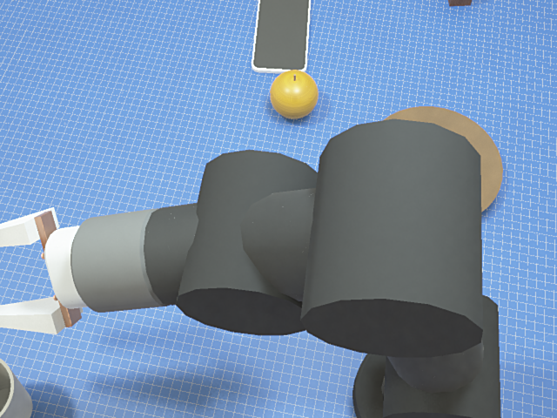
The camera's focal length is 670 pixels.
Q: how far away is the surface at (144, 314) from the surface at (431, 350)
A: 0.440 metres
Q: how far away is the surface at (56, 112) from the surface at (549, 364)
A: 0.668 metres
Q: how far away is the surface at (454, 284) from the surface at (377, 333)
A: 0.057 metres
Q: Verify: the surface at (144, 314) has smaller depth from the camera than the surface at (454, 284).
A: No
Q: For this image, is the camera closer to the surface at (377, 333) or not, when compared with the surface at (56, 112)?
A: Yes
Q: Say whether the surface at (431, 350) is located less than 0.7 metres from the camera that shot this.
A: Yes
